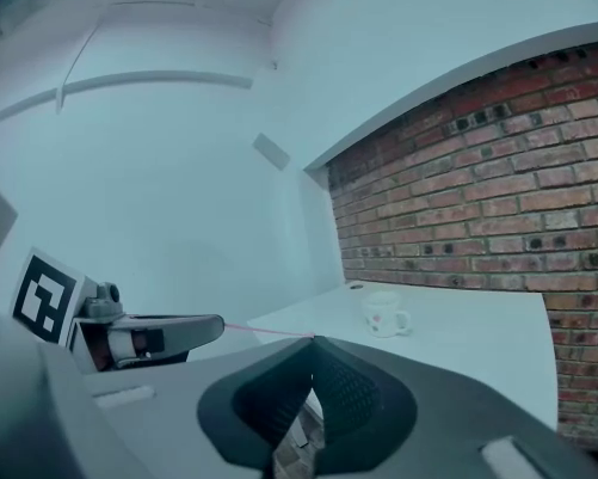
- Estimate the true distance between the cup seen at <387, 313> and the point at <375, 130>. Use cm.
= 75.4
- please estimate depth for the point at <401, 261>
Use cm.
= 67.8
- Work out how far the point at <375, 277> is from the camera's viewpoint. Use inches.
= 31.7
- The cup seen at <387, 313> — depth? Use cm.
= 35.5
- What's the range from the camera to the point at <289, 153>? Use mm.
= 943
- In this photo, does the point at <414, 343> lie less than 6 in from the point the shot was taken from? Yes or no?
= no
